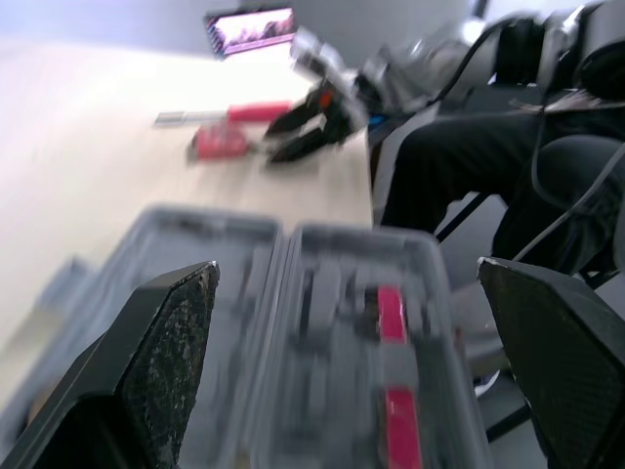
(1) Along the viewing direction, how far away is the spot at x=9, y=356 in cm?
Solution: 23.1 cm.
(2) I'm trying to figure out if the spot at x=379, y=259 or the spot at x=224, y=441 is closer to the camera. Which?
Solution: The spot at x=224, y=441.
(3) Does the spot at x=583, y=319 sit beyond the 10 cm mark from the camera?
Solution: No.
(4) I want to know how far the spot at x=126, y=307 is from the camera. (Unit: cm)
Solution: 6.9 cm.
